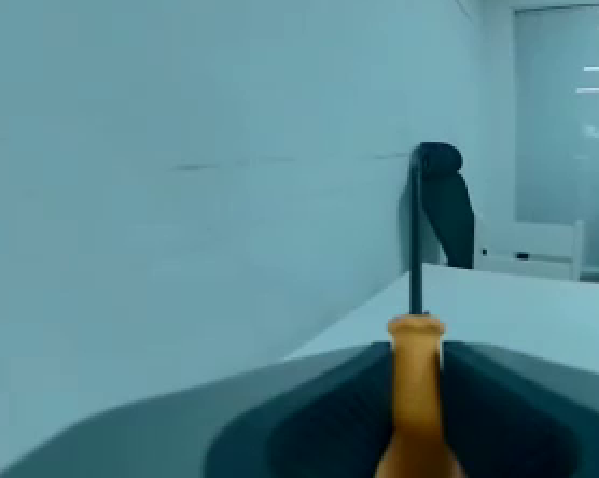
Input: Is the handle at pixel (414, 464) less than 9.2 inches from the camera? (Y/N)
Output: Y
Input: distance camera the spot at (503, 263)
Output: approx. 36.4 inches
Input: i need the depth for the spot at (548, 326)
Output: approx. 18.6 inches
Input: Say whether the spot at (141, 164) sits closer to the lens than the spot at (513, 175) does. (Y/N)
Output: Y
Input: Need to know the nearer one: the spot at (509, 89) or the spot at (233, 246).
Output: the spot at (233, 246)
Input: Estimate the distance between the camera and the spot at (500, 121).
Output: approx. 86.4 inches
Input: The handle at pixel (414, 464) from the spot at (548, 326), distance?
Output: approx. 22.1 inches
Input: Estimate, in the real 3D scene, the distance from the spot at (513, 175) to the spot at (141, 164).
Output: approx. 104.8 inches
